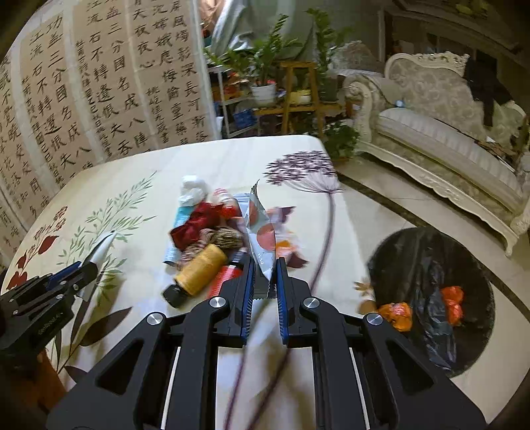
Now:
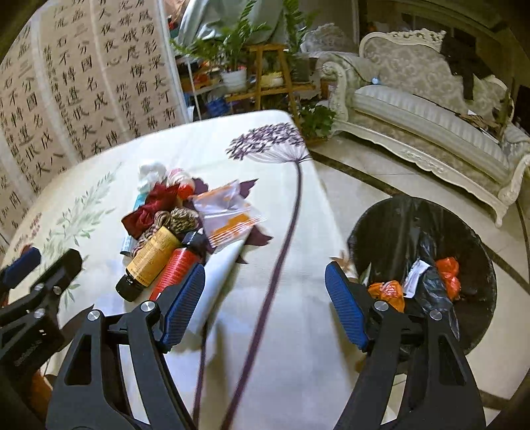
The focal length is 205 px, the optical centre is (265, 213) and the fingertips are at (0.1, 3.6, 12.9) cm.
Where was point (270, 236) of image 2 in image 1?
[305, 260]
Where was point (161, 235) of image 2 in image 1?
[211, 252]
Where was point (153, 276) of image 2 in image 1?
[200, 287]
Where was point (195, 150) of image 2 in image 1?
[234, 169]
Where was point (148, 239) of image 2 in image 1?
[196, 253]
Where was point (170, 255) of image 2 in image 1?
[218, 270]
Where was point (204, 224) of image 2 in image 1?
[247, 244]
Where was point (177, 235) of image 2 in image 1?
[224, 252]
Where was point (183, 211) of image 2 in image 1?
[230, 232]
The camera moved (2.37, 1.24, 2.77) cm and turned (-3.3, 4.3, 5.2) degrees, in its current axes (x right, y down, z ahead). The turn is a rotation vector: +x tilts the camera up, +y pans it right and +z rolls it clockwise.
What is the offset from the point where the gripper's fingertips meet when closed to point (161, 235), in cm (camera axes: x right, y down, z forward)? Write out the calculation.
Match in image 1: (211, 252)
Lens distortion: too large to triangulate
Depth ≈ 14.6 cm
Right of the camera ≈ -8.2 cm
Down from the camera ≈ 1.7 cm
From the fingertips = (right, down, depth) - fingertips = (-8.2, 1.7, 14.6) - (0.1, 3.6, 12.9) = (-8.3, -1.9, 1.7) cm
Would closing now pinch that exact spot? no
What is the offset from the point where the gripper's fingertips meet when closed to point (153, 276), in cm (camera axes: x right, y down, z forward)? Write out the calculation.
Match in image 1: (200, 287)
Lens distortion: too large to triangulate
Depth ≈ 13.6 cm
Right of the camera ≈ -8.7 cm
Down from the camera ≈ 4.9 cm
From the fingertips = (right, down, depth) - fingertips = (-8.7, 4.9, 13.6) - (0.1, 3.6, 12.9) = (-8.8, 1.3, 0.7) cm
Would closing now pinch that exact spot? no
